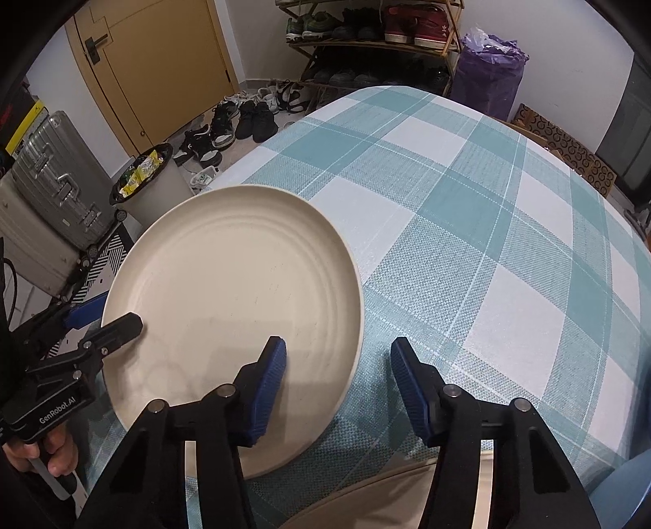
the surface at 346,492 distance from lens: 8.3 cm
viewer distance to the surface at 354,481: 10.6 cm
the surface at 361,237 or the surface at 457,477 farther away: The surface at 361,237
